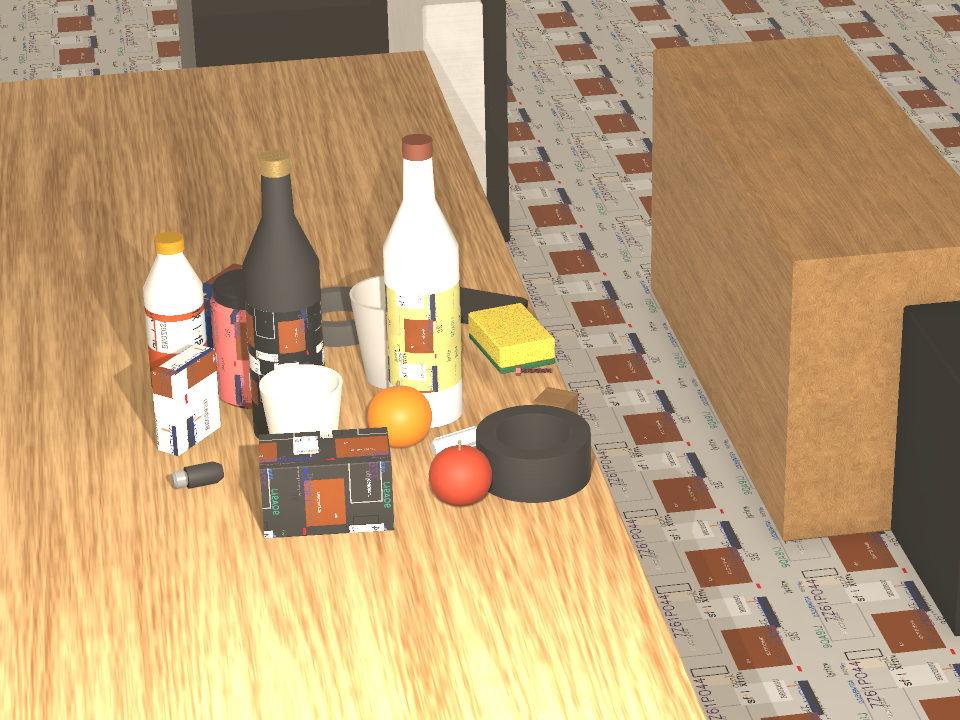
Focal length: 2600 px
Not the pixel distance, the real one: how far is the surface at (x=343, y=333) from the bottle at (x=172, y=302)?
approximately 0.24 metres

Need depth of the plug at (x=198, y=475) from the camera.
approximately 2.54 metres

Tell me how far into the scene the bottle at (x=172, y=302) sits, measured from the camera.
approximately 2.64 metres

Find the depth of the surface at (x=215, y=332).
approximately 2.67 metres

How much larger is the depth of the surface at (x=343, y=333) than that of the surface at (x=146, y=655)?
approximately 0.53 metres

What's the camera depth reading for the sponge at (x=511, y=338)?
approximately 2.76 metres

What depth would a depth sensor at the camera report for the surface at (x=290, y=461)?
approximately 2.44 metres

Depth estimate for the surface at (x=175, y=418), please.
approximately 2.59 metres

